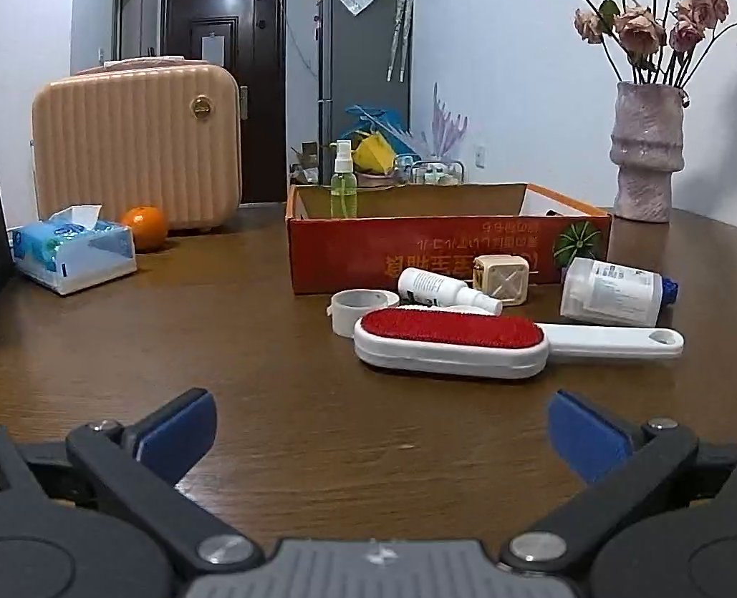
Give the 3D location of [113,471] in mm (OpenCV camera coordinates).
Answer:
(-42, 29, 78)

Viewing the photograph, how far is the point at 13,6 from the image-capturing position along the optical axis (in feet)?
6.975

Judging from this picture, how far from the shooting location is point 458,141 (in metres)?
2.379

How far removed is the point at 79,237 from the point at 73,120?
9.86 inches

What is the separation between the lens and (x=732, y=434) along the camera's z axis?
25.8 cm

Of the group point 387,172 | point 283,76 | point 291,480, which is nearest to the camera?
point 291,480

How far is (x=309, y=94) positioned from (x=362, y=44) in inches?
68.52

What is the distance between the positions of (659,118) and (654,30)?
193 millimetres

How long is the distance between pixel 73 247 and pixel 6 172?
8.810 ft

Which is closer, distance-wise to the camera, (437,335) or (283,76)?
(437,335)

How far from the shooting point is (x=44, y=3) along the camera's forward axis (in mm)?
2172

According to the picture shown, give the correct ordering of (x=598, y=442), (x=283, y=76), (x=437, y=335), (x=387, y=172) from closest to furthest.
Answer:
(x=598, y=442) → (x=437, y=335) → (x=387, y=172) → (x=283, y=76)

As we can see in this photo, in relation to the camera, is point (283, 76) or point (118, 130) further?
point (283, 76)

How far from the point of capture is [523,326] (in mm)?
353

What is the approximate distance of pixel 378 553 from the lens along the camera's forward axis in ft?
0.200

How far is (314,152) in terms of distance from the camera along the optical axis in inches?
170.19

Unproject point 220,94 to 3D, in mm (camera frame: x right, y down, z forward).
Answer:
(-201, -272, 660)

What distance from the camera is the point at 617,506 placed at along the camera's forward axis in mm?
70

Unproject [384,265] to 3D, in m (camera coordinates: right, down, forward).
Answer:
(0.014, -0.031, 0.493)

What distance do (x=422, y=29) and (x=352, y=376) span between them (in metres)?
2.956

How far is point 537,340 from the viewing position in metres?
0.337

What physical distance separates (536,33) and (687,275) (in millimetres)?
1316

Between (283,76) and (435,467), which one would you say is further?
(283,76)
